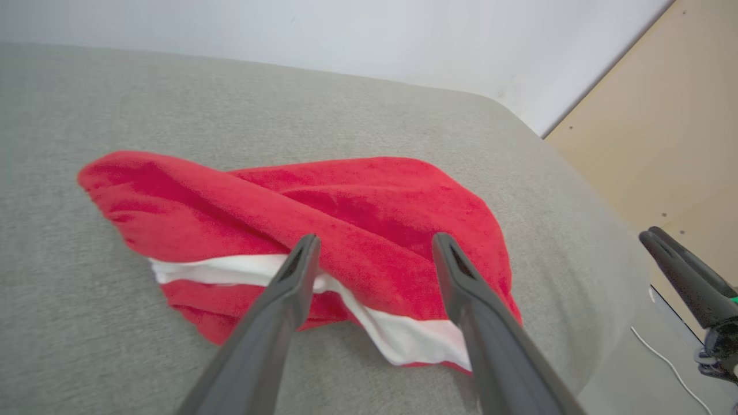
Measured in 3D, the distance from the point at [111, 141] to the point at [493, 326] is 248 millimetres.
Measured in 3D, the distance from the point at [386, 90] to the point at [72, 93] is 349 millimetres.
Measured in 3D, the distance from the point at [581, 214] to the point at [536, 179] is 83 millimetres.
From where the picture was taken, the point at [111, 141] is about 187 millimetres away.
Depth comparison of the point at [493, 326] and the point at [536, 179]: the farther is the point at [536, 179].
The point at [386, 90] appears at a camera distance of 429 millimetres.
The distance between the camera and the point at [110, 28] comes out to 389 millimetres.
